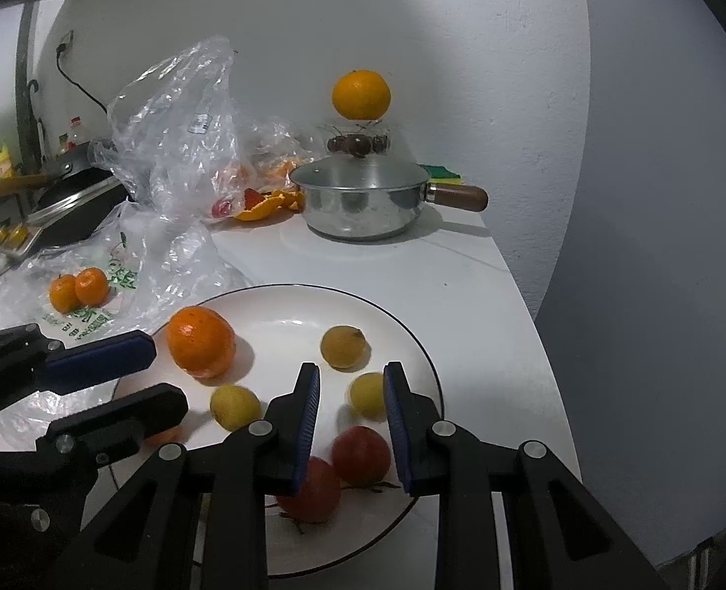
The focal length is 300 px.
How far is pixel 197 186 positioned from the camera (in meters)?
0.33

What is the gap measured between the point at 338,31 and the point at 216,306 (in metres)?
0.56

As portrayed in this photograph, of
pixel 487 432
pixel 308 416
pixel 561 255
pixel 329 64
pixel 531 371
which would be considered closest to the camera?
pixel 308 416

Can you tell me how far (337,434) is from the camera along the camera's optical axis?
0.14 metres

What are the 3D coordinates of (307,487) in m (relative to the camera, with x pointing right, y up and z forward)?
(-0.020, -0.073, 0.097)

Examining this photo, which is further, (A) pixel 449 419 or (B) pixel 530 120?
(B) pixel 530 120

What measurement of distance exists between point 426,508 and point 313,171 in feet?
1.19

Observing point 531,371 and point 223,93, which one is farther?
point 223,93

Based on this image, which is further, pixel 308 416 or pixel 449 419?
pixel 449 419

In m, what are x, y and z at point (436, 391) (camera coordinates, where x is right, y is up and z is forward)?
(0.035, -0.045, 0.135)

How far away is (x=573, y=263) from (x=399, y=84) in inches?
17.31

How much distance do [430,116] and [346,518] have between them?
60.9cm

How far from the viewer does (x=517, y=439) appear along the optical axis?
14.1cm

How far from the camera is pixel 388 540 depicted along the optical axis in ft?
0.33

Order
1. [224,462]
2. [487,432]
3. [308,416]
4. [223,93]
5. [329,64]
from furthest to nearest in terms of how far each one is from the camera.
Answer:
[329,64] > [223,93] > [487,432] > [308,416] > [224,462]

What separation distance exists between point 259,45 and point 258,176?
0.35 m

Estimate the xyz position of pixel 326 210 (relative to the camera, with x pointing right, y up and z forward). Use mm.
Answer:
(-38, 89, 311)

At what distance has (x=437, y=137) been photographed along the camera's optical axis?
525 mm

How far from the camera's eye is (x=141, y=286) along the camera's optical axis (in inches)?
7.89

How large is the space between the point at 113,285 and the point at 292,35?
1.813ft

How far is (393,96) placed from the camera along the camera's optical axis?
490 millimetres

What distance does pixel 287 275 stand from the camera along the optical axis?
0.898 ft

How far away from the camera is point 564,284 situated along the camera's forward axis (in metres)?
0.40
